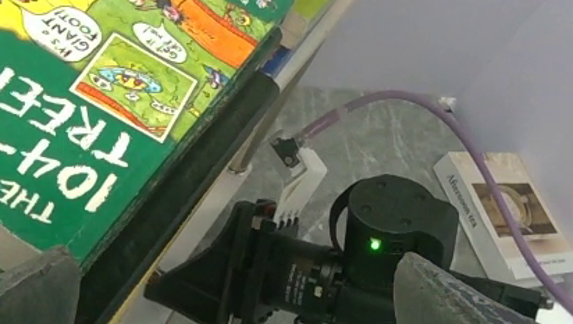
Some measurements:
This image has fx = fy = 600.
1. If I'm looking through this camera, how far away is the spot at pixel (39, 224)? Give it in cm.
18.0
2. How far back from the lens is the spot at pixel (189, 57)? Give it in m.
0.251
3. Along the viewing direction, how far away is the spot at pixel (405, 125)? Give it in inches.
39.9
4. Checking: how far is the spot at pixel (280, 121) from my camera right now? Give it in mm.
900
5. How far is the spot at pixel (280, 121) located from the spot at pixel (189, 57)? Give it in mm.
650
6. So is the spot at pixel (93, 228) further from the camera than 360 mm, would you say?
No.
